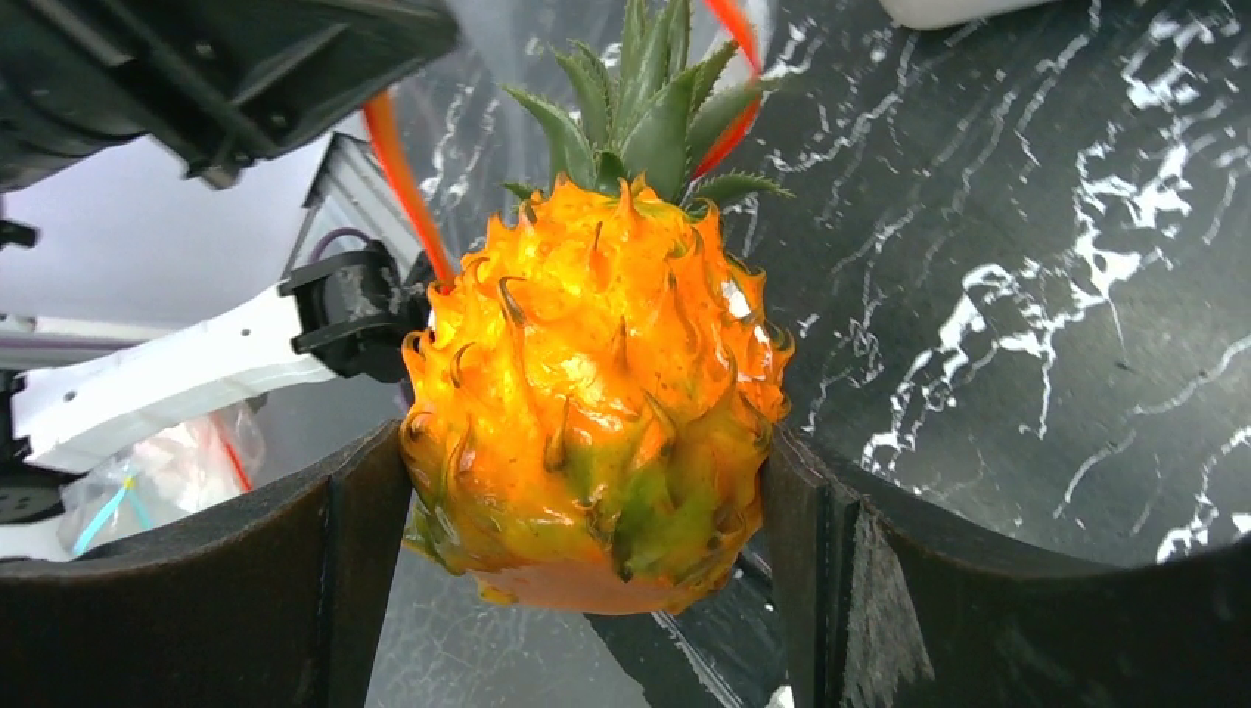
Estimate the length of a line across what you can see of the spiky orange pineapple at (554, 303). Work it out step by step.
Actual span ≈ 7.6 cm
Opposite edges: (431, 299), (763, 310)
Apparent span = sqrt((763 - 431)^2 + (310 - 299)^2) = 332 px
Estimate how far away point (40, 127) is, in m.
0.22
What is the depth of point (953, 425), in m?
0.34
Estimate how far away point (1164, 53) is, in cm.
29.7
